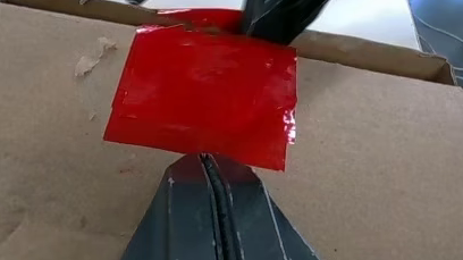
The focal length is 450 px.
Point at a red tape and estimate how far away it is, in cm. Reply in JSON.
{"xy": [212, 92], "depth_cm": 11.7}
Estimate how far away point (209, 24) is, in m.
0.131
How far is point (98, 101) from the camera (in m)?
0.113
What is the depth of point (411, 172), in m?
0.109
